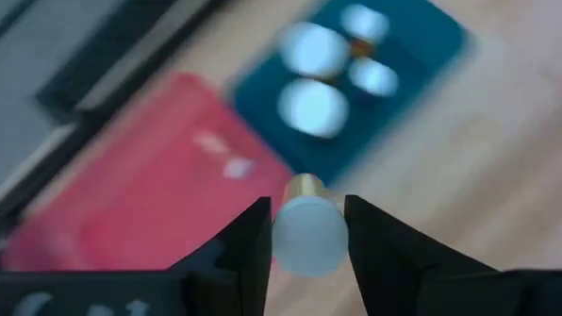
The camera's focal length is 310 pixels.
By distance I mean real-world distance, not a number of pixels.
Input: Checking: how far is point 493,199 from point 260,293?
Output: 29.9 cm
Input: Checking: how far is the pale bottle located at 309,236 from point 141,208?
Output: 29.4 cm
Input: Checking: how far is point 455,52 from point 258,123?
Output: 18.0 cm
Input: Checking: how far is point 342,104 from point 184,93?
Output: 16.1 cm
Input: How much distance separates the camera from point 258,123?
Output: 27.5 cm
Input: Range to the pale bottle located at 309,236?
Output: 10.0 cm
